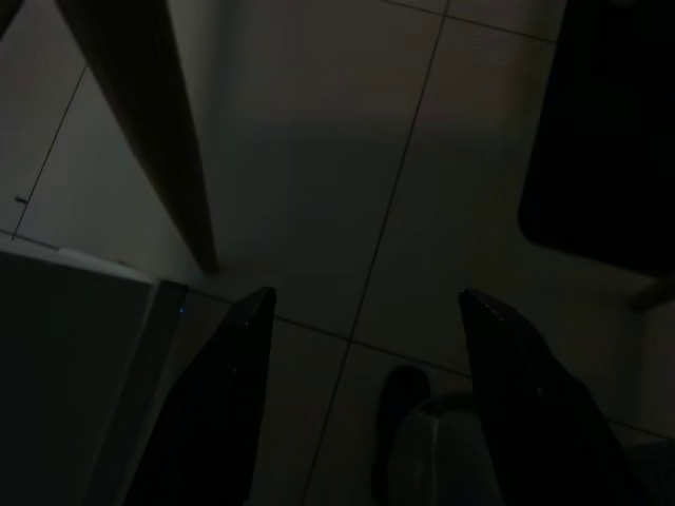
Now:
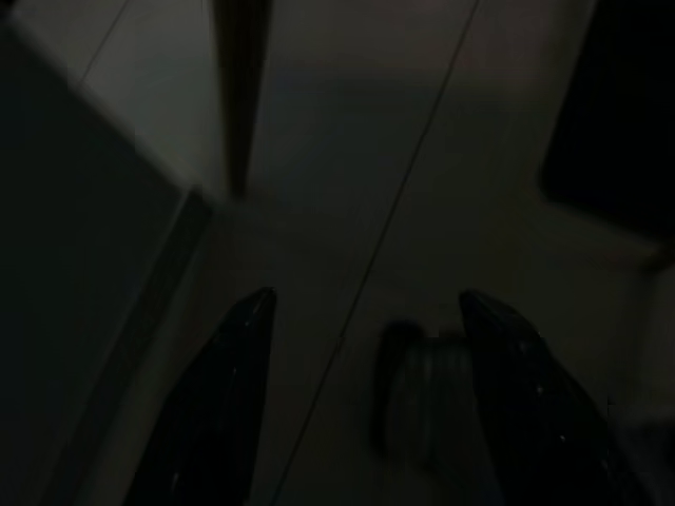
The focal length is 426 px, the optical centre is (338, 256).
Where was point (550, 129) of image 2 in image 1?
[528, 168]
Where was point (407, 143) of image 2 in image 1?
[382, 198]
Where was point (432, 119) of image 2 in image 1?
[407, 169]
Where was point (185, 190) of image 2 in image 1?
[154, 281]
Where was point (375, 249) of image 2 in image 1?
[358, 313]
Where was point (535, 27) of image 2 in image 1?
[505, 61]
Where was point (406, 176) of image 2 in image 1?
[384, 233]
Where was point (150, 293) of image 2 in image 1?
[128, 387]
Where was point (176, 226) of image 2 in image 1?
[149, 315]
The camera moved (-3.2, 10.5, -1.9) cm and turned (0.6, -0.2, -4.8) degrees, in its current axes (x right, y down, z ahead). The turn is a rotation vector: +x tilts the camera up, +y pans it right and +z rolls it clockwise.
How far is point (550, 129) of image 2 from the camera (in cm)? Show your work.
Same point in image 1: (528, 168)
Lens distortion: small
Without the rotation = (528, 168) rotated by (-0.6, 0.2, 4.8) degrees = (536, 189)
Parallax in y = 189 - 129 = 60 px
Pixels from centre = 189 - 256 = -67 px
Depth = (focal length × move down - pixels from centre × move ahead) / parallax = (426 × 10.5 - (-67) × (-1.9)) / 60 = (4473 - 127.3) / 60 = 4345.7 / 60 = 72.4 cm
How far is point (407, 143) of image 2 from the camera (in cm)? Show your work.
Same point in image 1: (382, 198)
Lens distortion: small
Without the rotation = (382, 198) rotated by (-0.6, 0.2, 4.8) degrees = (388, 206)
Parallax in y = 206 - 143 = 63 px
Pixels from centre = 206 - 256 = -50 px
Depth = (focal length × move down - pixels from centre × move ahead) / parallax = (426 × 10.5 - (-50) × (-1.9)) / 63 = (4473 - 95) / 63 = 4378 / 63 = 69.5 cm
